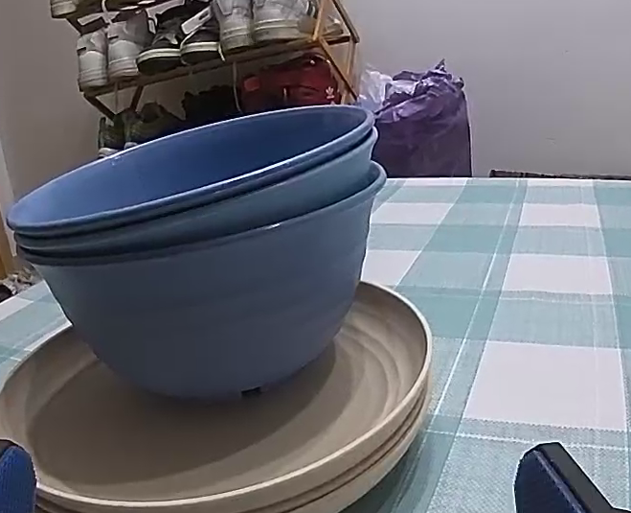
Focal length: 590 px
The point at (621,424) lies at roughly 22.9 centimeters from the camera.
The depth of the point at (221,11) is 113.7 centimeters.
Along the depth axis, the point at (609,114) lies beyond the point at (517,457) by 93.1 centimeters.
The point at (419,331) has a depth from the camera of 24.8 centimeters.
The point at (237,276) has a depth from the camera of 19.7 centimeters.
The point at (236,384) appears at a camera distance of 23.0 centimeters.
Measured in 3D, the distance from the point at (621,424) to the point at (237,276) is 17.9 centimeters.
Taking depth into account, the point at (609,114) and the point at (419,331) are 114.2 centimeters apart.
